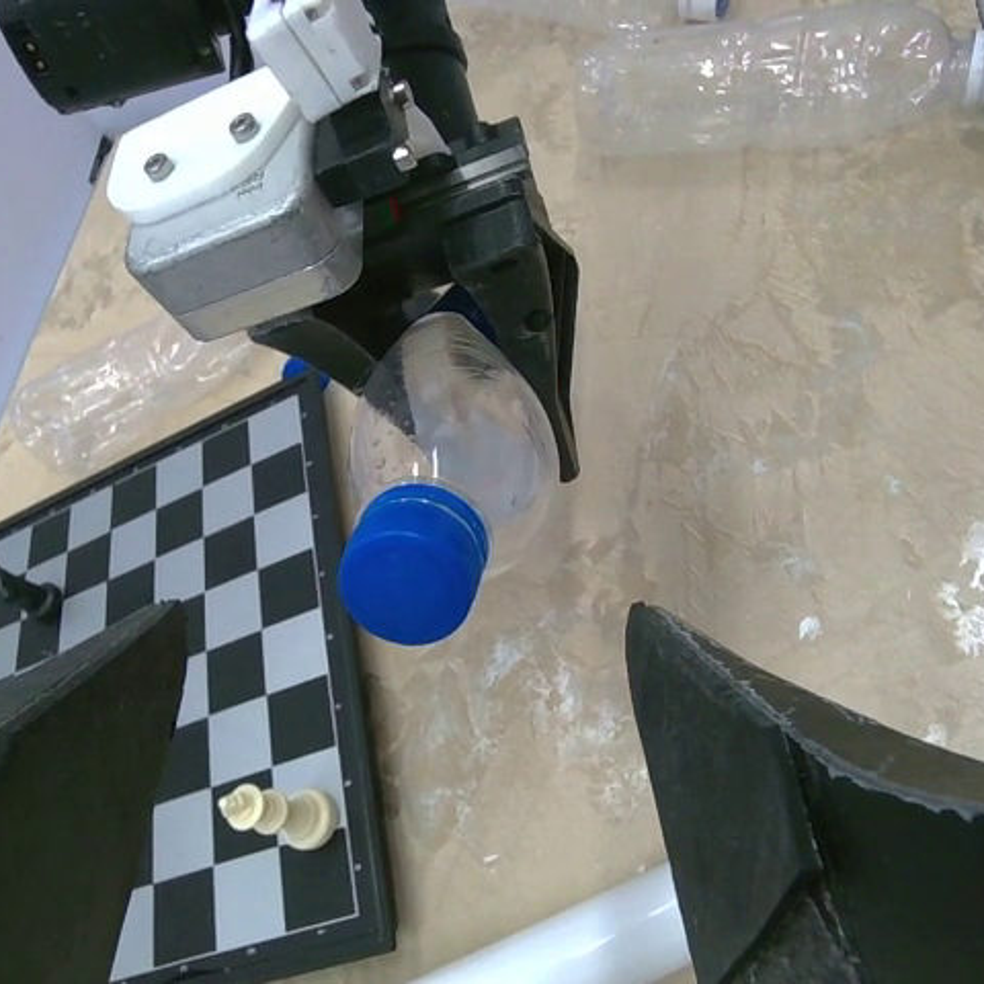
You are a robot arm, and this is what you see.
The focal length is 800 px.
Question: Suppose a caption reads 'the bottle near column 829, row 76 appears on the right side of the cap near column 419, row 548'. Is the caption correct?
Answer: yes

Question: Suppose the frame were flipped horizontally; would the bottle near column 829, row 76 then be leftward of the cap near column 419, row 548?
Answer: yes

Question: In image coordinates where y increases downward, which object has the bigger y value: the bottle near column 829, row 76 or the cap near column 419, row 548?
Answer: the cap

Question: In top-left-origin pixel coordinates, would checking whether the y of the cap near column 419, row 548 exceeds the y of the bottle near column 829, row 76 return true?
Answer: yes

